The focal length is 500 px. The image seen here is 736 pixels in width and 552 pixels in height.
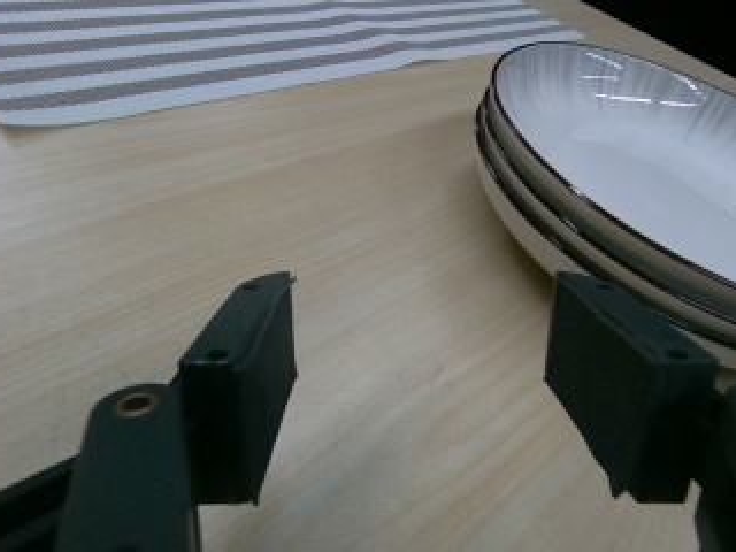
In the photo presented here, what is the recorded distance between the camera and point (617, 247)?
0.14 meters

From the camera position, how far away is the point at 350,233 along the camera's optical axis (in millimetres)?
190

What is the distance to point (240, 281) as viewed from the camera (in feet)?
0.54

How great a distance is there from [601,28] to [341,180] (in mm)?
405

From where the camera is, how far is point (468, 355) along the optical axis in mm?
162

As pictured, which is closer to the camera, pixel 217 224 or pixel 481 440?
pixel 481 440

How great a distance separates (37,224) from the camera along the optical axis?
0.16 metres

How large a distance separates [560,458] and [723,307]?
0.205 ft

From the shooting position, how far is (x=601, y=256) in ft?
0.48

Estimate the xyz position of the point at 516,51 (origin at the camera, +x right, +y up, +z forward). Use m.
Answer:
(0.066, 0.099, 0.218)

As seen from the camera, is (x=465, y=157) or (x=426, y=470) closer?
(x=426, y=470)

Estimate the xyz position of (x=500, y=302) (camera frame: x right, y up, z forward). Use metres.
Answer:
(0.049, -0.010, 0.183)

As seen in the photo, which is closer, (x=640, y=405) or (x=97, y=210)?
(x=640, y=405)

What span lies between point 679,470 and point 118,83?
0.814 feet

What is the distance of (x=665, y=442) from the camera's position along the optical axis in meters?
0.07

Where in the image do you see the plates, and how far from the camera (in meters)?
(688, 187), 0.243 meters

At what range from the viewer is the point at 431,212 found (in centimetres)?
21.0

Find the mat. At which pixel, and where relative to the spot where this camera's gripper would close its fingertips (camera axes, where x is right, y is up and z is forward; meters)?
(231, 47), offset (-0.088, 0.132, 0.160)

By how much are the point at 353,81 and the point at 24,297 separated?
0.20 m
